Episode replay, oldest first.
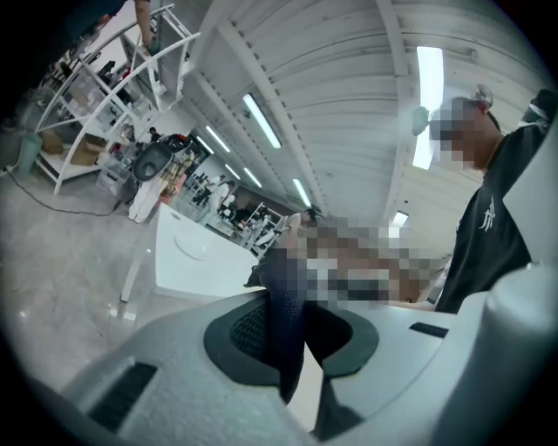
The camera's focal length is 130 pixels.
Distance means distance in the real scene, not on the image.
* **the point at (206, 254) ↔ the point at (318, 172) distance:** 11.2 feet
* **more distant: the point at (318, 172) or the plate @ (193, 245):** The point at (318, 172)
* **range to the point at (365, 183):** 8.1 feet
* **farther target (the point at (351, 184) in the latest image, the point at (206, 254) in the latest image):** The point at (351, 184) in the latest image
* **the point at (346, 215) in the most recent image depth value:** 13.8 feet
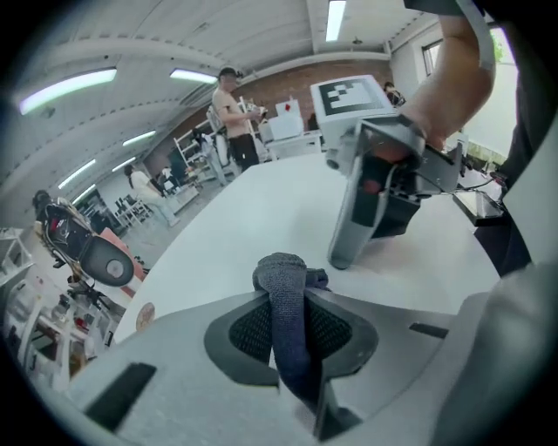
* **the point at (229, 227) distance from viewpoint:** 0.9 feet
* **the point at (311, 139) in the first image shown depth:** 8.1 feet
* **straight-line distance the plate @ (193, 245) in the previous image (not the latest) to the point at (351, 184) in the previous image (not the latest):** 10.5 feet
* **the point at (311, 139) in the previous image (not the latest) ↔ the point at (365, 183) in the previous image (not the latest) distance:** 4.8 feet
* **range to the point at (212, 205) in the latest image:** 1.3 feet
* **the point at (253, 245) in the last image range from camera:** 0.7 feet
